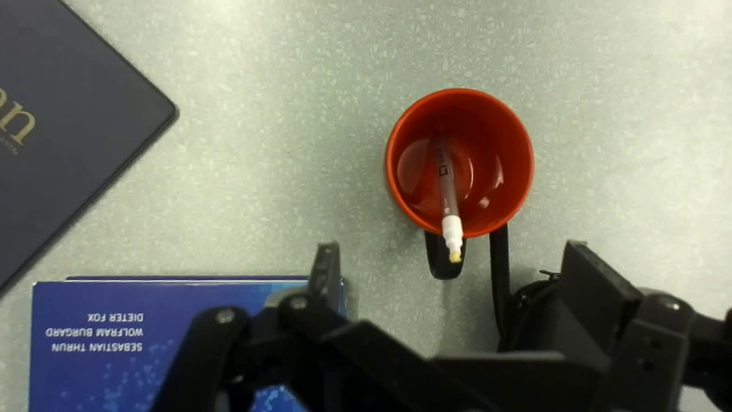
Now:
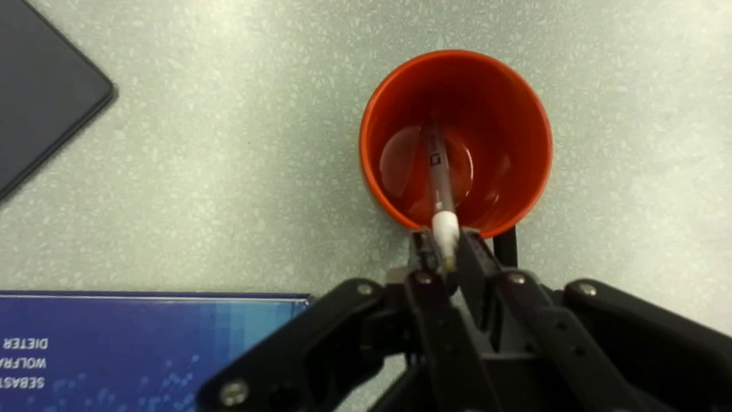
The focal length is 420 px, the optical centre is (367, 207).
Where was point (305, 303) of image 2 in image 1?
[340, 284]
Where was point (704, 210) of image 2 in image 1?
[665, 203]
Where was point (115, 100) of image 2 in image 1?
[177, 119]
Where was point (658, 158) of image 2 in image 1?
[627, 160]
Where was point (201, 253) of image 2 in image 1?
[252, 244]
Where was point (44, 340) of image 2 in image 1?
[140, 314]
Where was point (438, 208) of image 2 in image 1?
[446, 212]
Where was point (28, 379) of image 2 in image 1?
[130, 344]
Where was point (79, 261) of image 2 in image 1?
[154, 252]
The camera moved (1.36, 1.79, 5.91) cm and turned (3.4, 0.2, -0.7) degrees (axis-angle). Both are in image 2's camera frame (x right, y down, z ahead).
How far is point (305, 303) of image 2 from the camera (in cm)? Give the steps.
Match in image 1: (340, 284)
Lens distortion: small
Without the rotation = (340, 284) rotated by (-3.4, -0.2, 0.7) degrees = (337, 310)
Disparity in x = 337 − 305 = 32 px
Pixels from centre = 337 − 367 = -30 px
Depth = (focal length × move right − pixels from centre × move ahead) / disparity = (420 × 1.36 − (-30) × 5.91) / 32 = (571.2 − (-177.3)) / 32 = 748.5 / 32 = 23.4 cm
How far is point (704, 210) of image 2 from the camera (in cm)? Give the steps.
Match in image 1: (665, 203)
Lens distortion: small
Without the rotation = (665, 203) rotated by (-3.4, -0.2, 0.7) degrees = (663, 232)
Disparity in x = 663 − 704 = -41 px
Pixels from centre = 663 − 367 = 296 px
Depth = (focal length × move right − pixels from centre × move ahead) / disparity = (420 × 1.36 − 296 × 5.91) / (-41) = (571.2 − 1749.36) / (-41) = -1178.16 / (-41) = 28.7 cm
